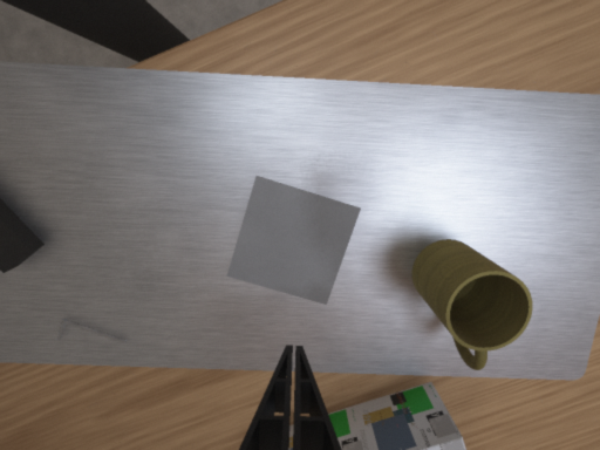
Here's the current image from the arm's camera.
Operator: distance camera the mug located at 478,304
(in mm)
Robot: 366
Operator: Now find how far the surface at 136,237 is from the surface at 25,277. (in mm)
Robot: 116
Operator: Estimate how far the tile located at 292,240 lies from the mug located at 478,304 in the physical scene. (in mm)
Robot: 182
